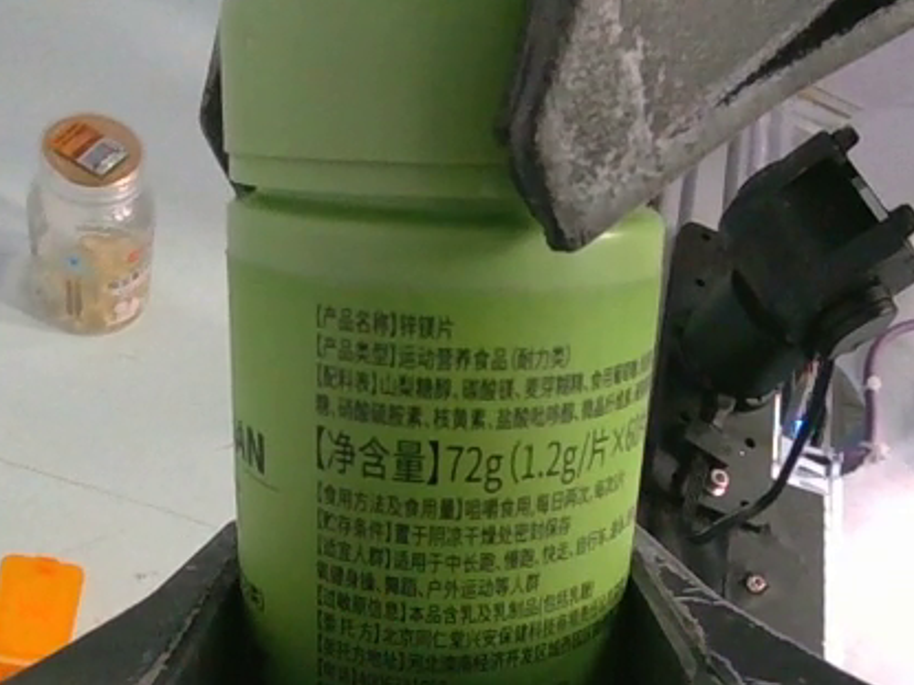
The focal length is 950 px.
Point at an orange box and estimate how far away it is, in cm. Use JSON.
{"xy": [40, 584], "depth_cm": 33.0}
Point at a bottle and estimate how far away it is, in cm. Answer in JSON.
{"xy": [443, 344], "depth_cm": 9.4}
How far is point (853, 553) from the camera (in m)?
0.509
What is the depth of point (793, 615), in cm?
47.1
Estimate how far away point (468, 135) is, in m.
0.087
